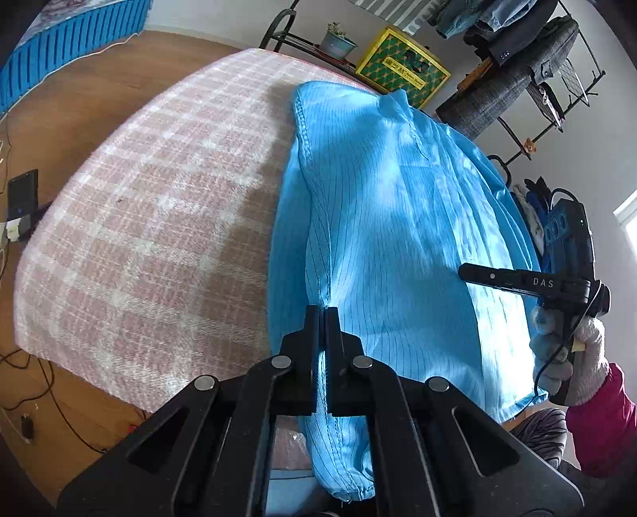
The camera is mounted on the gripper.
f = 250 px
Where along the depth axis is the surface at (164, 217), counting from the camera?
About 6 in.
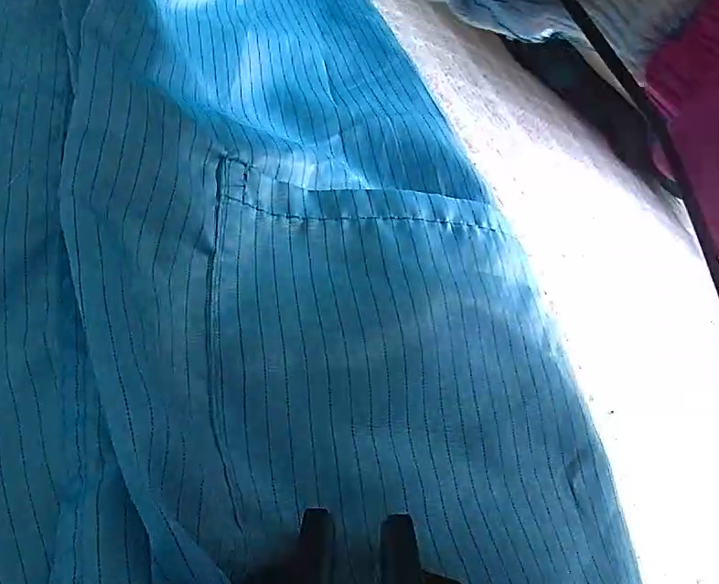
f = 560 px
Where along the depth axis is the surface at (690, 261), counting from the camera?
About 17 in.
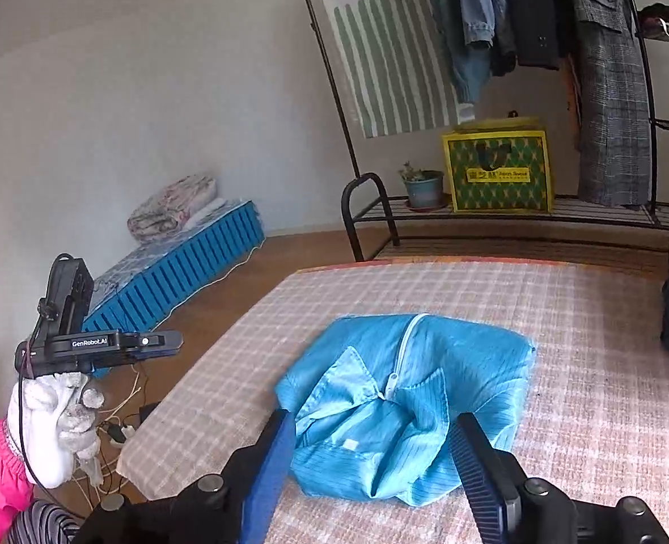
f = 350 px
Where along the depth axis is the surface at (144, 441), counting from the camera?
About 21 in.
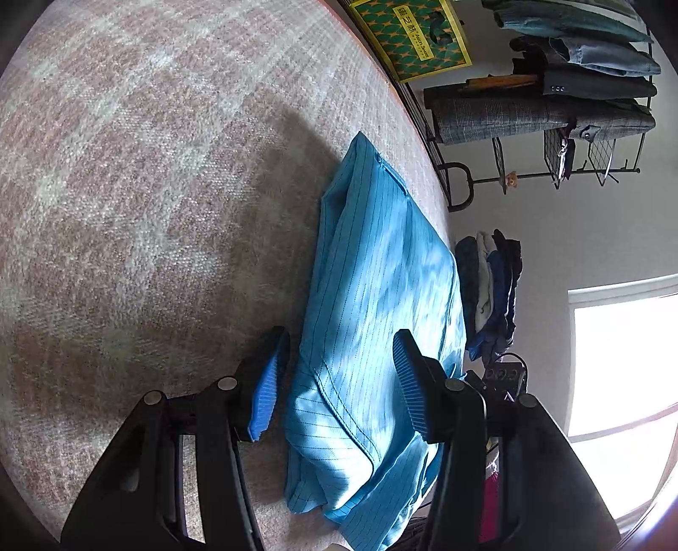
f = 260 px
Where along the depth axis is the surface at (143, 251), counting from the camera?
About 3 in.
